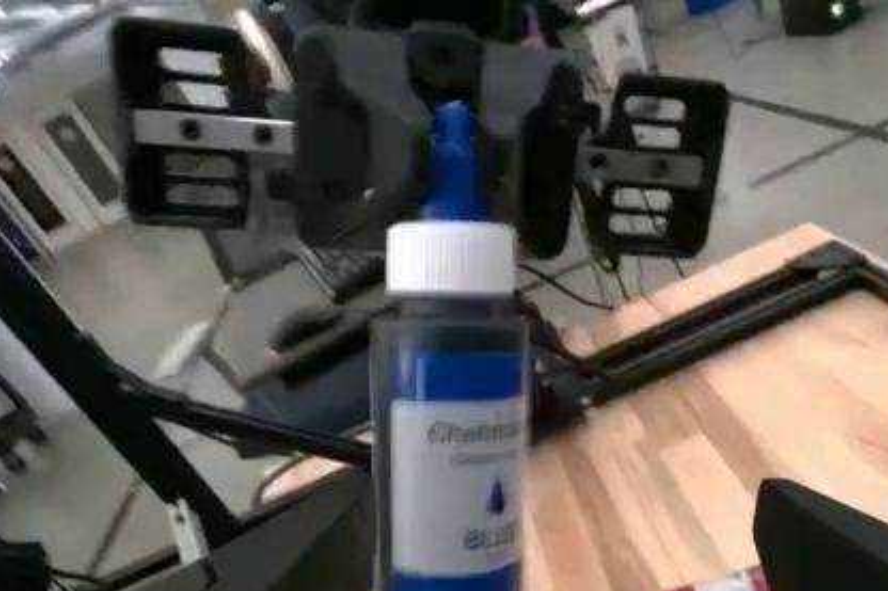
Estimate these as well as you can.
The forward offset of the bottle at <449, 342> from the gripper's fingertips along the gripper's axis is 0.027 m.
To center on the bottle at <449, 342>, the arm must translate left.
